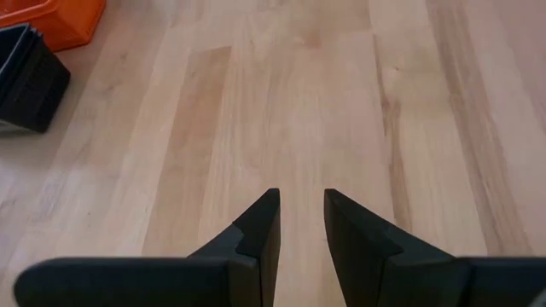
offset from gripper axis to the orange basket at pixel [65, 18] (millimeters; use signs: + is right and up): -268, +100
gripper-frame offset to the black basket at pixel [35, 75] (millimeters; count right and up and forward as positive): -273, +36, +213
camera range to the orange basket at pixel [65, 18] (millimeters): 334
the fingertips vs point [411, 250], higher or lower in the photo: higher
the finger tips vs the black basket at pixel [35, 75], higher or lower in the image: lower
